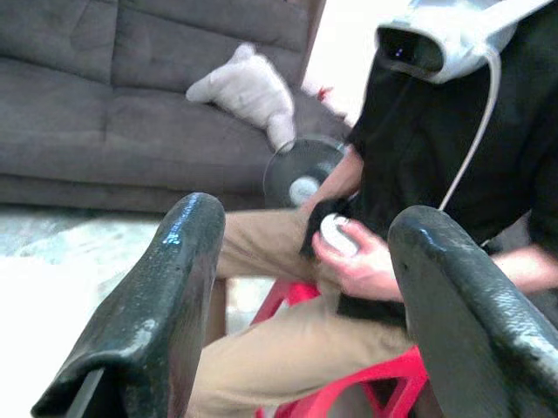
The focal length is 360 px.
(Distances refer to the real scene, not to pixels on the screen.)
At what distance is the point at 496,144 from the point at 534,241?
0.14 meters

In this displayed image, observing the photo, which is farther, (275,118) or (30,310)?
(275,118)

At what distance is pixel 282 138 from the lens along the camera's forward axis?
1.20 metres

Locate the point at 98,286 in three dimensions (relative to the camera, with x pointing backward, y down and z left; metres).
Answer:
(-1.005, 0.218, 0.523)

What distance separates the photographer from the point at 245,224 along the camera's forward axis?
2.269 ft

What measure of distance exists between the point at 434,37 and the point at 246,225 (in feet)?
1.45

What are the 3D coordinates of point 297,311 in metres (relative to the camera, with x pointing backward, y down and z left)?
(-0.574, 0.165, -0.027)

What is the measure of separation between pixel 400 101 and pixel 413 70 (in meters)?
0.08

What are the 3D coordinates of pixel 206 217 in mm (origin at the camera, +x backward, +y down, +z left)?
(-87, 2, 18)

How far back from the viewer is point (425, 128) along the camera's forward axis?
500 mm

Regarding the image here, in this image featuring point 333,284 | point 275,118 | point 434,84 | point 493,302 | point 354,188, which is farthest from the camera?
point 275,118

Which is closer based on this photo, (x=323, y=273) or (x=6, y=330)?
(x=323, y=273)

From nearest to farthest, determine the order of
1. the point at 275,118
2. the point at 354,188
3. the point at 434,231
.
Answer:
1. the point at 434,231
2. the point at 354,188
3. the point at 275,118

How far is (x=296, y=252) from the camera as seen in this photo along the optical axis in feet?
2.27

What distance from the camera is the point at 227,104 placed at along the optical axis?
128.1cm

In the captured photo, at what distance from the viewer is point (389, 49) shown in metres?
0.50

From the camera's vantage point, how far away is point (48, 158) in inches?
38.55

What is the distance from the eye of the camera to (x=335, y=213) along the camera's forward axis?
2.280 feet

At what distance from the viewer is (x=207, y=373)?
48.9 cm

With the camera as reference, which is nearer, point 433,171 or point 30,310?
point 433,171

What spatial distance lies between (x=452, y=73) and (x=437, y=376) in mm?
441

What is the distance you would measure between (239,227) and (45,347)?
586mm

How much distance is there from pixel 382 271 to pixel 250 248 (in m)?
0.30
